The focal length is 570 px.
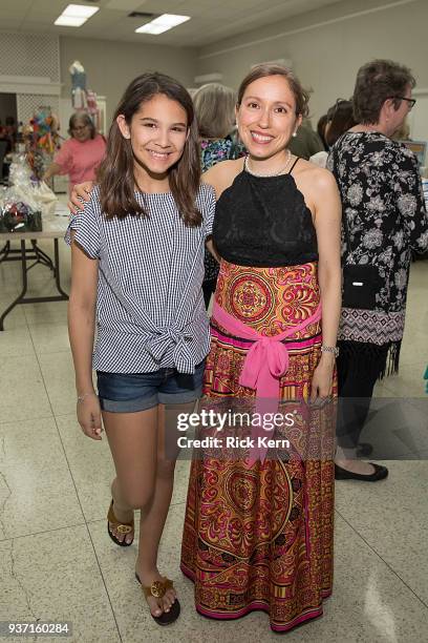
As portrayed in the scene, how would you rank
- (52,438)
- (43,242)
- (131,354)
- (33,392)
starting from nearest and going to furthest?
(131,354) → (52,438) → (33,392) → (43,242)

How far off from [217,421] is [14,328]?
2940mm

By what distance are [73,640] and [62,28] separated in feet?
40.5

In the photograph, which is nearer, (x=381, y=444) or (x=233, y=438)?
(x=233, y=438)

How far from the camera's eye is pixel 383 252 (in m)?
1.99

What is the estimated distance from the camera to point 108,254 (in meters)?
1.30

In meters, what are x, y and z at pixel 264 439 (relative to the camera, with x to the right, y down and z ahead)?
(0.13, 0.30, 1.44)

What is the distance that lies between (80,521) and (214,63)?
12.8 metres

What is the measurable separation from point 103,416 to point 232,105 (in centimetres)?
158

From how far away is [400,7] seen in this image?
761 centimetres

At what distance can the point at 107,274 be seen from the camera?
1.32 meters

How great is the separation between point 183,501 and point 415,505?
2.95ft

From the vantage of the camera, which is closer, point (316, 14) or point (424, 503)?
point (424, 503)

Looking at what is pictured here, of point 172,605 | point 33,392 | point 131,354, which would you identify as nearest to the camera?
point 131,354

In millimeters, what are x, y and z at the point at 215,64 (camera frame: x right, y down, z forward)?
(36, -5863, 12953)

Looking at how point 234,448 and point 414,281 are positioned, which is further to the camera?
point 414,281

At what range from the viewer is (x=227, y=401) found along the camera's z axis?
1479mm

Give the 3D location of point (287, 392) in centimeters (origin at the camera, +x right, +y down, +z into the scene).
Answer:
(19, 18, 143)

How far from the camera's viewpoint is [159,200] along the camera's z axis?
1.34 m

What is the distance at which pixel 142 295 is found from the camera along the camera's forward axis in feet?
4.37

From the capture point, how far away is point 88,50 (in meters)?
12.8

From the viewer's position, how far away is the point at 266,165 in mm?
1368

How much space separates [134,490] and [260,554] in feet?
1.29
